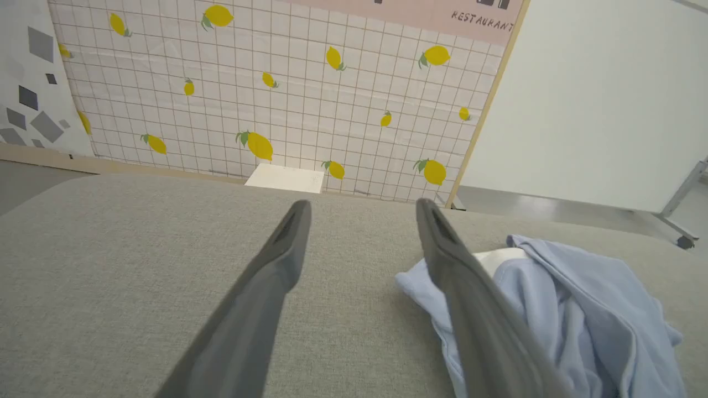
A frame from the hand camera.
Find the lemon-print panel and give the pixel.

<331, 83>

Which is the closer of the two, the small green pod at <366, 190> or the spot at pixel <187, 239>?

I don't see any small green pod in this image.

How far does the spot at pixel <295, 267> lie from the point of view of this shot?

That's 9 centimetres.

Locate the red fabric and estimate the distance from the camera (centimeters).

I'd need a view that shows the red fabric, and this one doesn't.

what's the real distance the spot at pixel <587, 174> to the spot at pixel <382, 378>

Straight line: 139 centimetres.

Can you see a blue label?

no

